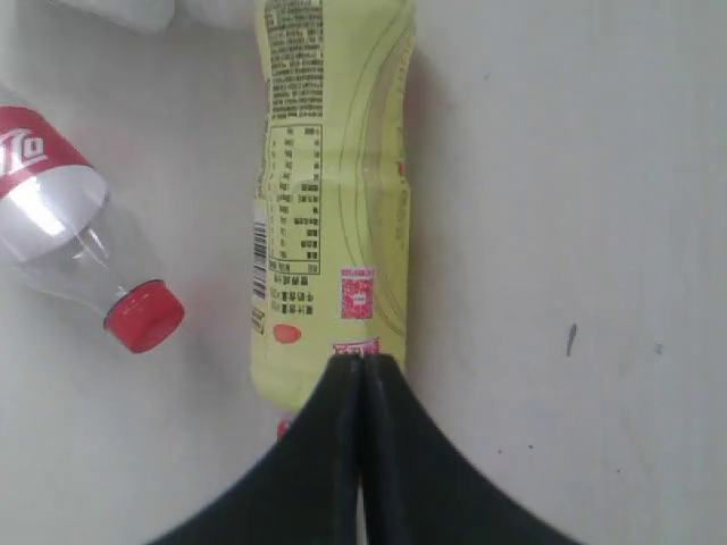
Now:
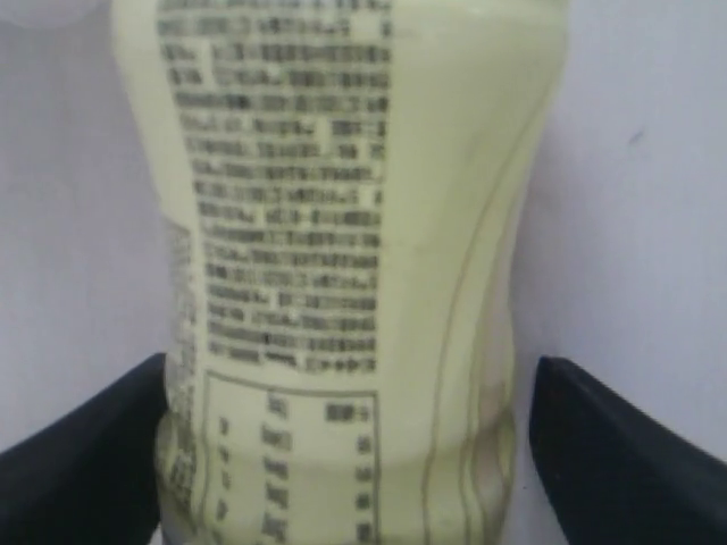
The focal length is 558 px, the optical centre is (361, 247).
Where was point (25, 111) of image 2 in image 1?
[193, 84]
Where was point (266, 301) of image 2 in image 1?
[289, 95]
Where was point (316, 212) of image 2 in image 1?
[303, 61]
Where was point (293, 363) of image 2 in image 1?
[295, 115]
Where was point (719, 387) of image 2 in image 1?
[523, 205]
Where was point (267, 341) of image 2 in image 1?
[288, 109]
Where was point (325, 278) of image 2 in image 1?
[306, 84]
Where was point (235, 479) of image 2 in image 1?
[276, 163]
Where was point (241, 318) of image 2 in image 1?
[281, 103]
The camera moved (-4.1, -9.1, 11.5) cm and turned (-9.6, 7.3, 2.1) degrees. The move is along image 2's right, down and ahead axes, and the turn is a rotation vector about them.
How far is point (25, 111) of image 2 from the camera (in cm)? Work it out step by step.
In image 1: (193, 84)
Lens distortion: small
Without the rotation = (193, 84) rotated by (9.6, -7.3, -2.1) degrees = (88, -27)
Shift in y = -27 − 111 = -138 px
Pixels from centre = -27 − 247 = -274 px
Depth = (focal length × move down − pixels from centre × move ahead) ÷ shift = (558 × (-9.1) − (-274) × 11.5) ÷ (-138) = (-5077.8 − (-3151)) ÷ (-138) = -1926.8 ÷ (-138) = 14.0 cm
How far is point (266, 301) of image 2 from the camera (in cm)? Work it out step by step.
In image 1: (289, 95)
Lens distortion: small
Without the rotation = (289, 95) rotated by (9.6, -7.3, -2.1) degrees = (200, -13)
Shift in y = -13 − 301 = -314 px
Pixels from centre = -13 − 247 = -260 px
Depth = (focal length × move down − pixels from centre × move ahead) ÷ shift = (558 × (-9.1) − (-260) × 11.5) ÷ (-314) = (-5077.8 − (-2990)) ÷ (-314) = -2087.8 ÷ (-314) = 6.6 cm
